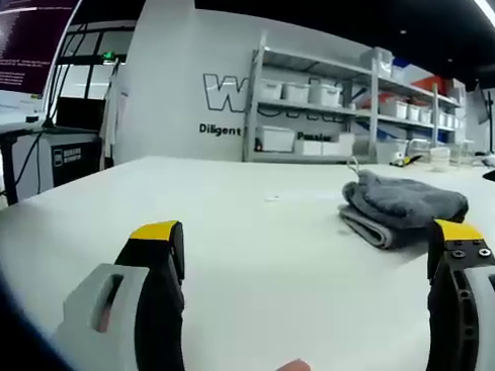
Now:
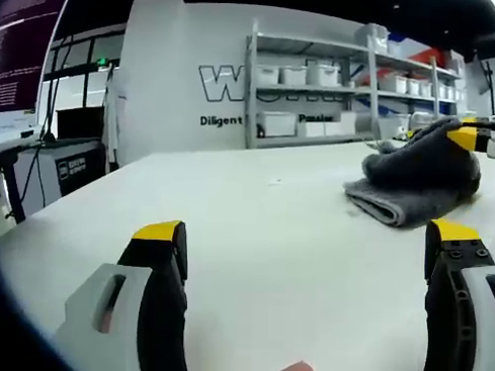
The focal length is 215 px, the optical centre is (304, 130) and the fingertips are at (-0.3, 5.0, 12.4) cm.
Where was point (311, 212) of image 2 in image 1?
[304, 228]
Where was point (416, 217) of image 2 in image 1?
[402, 242]
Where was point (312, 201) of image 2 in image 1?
[306, 218]
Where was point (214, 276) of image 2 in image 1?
[208, 282]
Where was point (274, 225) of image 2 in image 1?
[269, 237]
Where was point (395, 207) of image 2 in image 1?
[383, 230]
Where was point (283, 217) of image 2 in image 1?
[278, 231]
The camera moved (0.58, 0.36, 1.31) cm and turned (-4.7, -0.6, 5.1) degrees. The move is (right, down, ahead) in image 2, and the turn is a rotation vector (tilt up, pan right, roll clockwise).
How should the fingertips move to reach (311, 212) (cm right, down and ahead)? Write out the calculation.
Same point in image 1: (304, 228)
Lens distortion: small
With the camera's turn undone = (304, 228) rotated by (4.7, 0.6, -5.1) degrees = (314, 207)
Shift in y = 207 - 212 = -5 px, too small to triangulate
Estimated depth ≈ 29.5 cm
Right of the camera ≈ 1.0 cm
Down from the camera ≈ 12.0 cm
Offset = (right, down, depth) - fingertips = (1.0, 12.0, 29.5) - (-0.3, 5.0, 12.4) = (1.3, 7.0, 17.1) cm
Between the fingers? no
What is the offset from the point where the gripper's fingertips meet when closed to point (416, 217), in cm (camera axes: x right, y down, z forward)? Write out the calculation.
Same point in image 1: (402, 242)
Lens distortion: too large to triangulate
Estimated depth ≈ 22.5 cm
Right of the camera ≈ 14.0 cm
Down from the camera ≈ 11.0 cm
Offset = (right, down, depth) - fingertips = (14.0, 11.0, 22.5) - (-0.3, 5.0, 12.4) = (14.3, 6.0, 10.1) cm
Between the fingers? no
